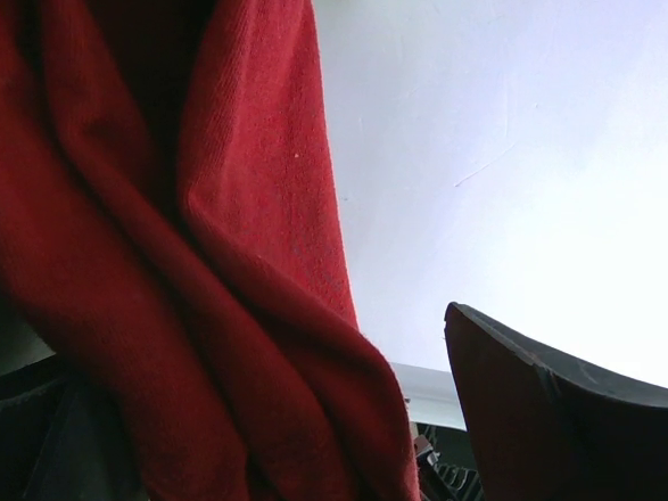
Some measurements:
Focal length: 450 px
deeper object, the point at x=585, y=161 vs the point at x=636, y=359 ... the point at x=636, y=359
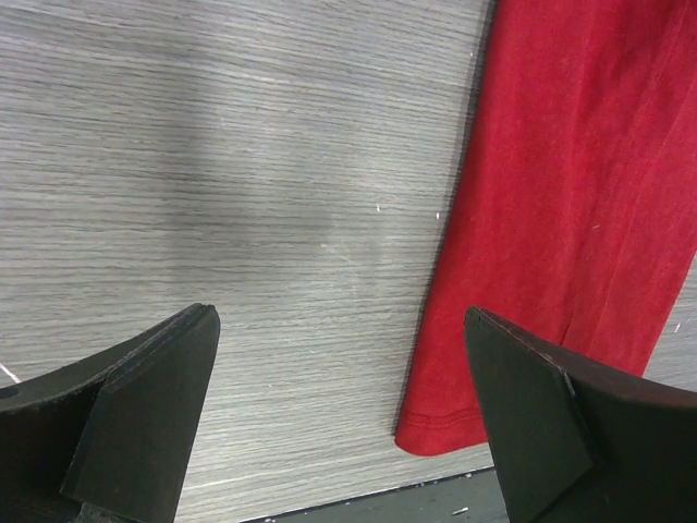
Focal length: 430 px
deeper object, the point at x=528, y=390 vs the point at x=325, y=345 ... the point at x=325, y=345
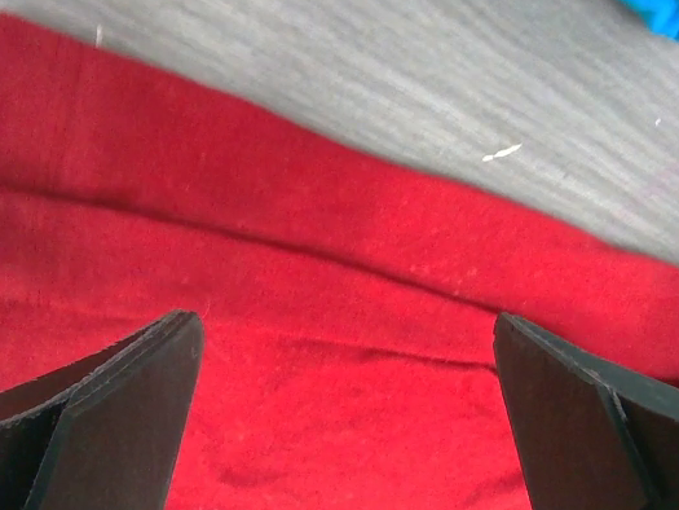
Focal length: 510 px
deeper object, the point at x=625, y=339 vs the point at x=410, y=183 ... the point at x=625, y=339
